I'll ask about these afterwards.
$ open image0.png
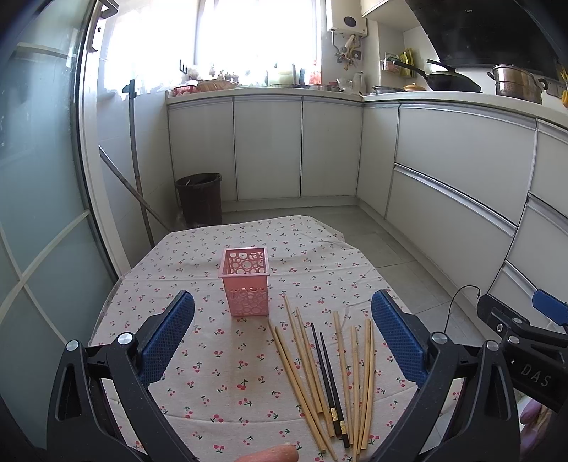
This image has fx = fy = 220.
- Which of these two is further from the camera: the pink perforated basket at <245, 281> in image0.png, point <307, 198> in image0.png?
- Point <307, 198> in image0.png, it's more distant.
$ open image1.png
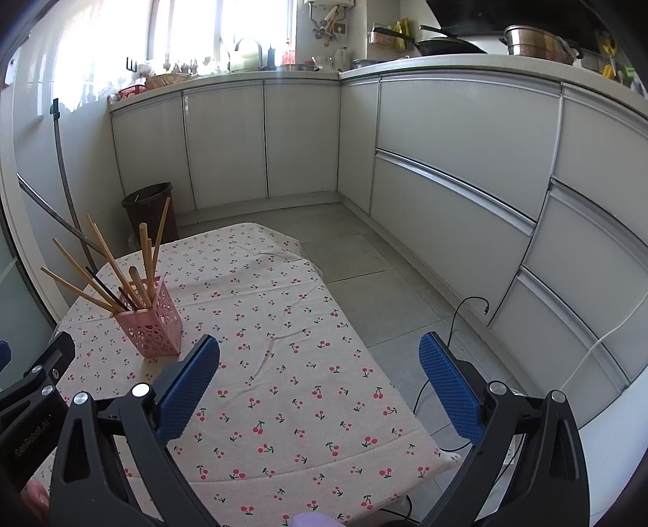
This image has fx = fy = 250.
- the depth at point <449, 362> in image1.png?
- The depth is 8 centimetres.
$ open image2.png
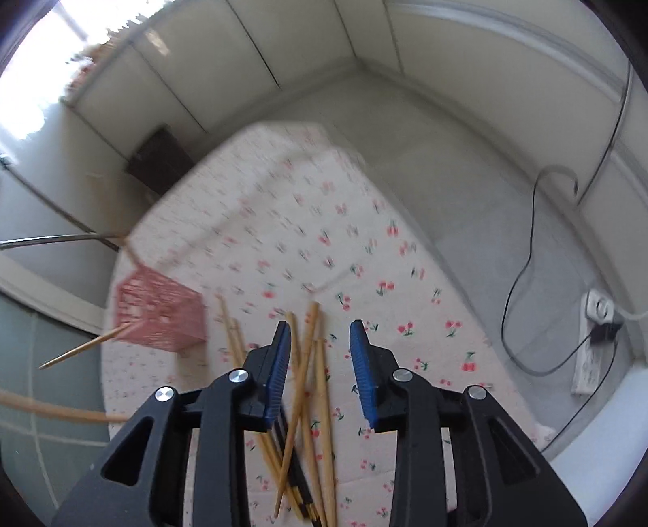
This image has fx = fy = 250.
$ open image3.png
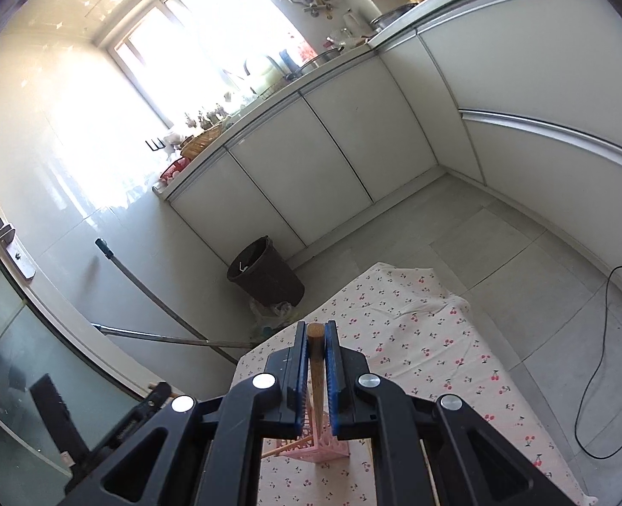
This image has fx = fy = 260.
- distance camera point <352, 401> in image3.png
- That's 7 centimetres.
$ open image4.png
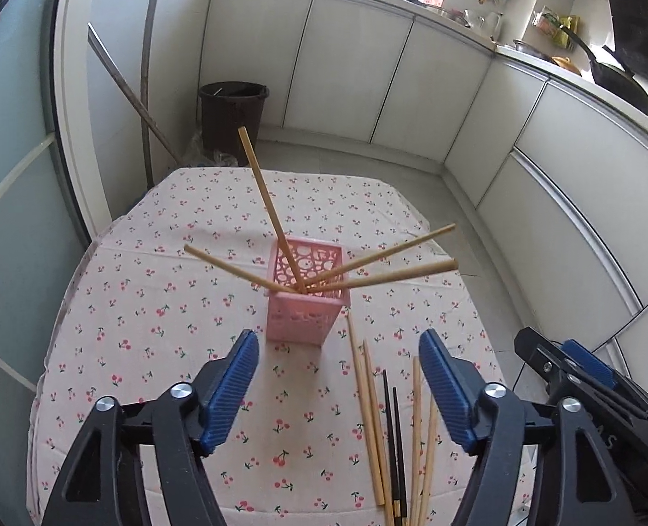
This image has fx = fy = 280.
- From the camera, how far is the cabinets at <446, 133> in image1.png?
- 58 centimetres.
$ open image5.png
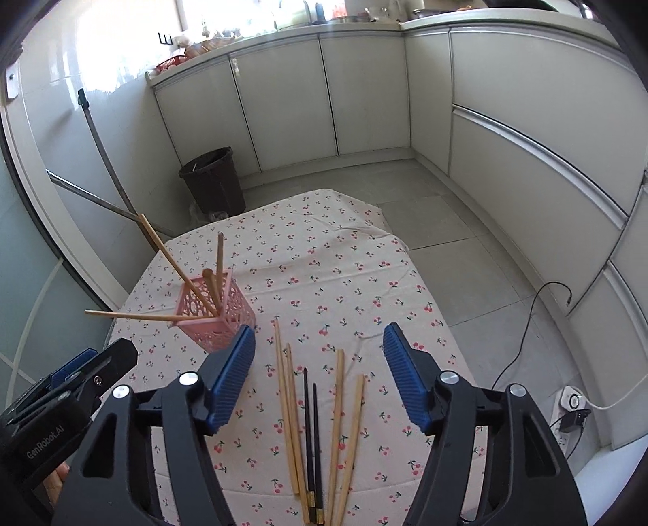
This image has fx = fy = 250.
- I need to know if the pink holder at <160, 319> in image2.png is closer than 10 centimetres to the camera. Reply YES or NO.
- NO
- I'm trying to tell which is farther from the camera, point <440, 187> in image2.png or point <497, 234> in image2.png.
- Point <440, 187> in image2.png.
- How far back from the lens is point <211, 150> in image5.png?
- 106 centimetres or so.
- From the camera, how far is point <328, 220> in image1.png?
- Approximately 129 centimetres.
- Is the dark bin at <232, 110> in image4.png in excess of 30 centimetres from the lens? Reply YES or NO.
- YES
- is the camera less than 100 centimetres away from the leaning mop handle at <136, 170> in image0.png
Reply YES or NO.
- YES
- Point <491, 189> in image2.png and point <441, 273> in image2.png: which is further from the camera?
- Point <491, 189> in image2.png is farther.
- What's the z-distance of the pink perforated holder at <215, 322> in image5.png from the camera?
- I'd say 26 centimetres.
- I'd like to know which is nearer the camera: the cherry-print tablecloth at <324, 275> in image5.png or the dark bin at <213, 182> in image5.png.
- I'd say the cherry-print tablecloth.
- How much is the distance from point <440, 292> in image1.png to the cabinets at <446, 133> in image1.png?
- Around 53 centimetres.
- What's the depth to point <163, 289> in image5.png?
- Maybe 45 centimetres.
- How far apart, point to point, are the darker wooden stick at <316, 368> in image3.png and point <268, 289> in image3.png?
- approx 102 centimetres
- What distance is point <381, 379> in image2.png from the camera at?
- That's 7 centimetres.
